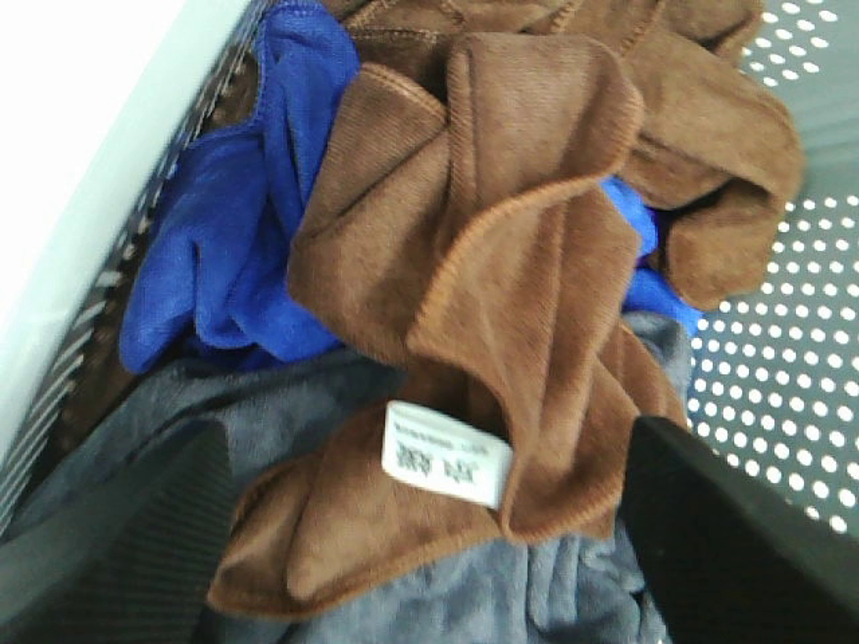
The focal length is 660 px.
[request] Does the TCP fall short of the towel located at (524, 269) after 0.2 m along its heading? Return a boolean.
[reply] false
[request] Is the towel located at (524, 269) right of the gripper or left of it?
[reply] right
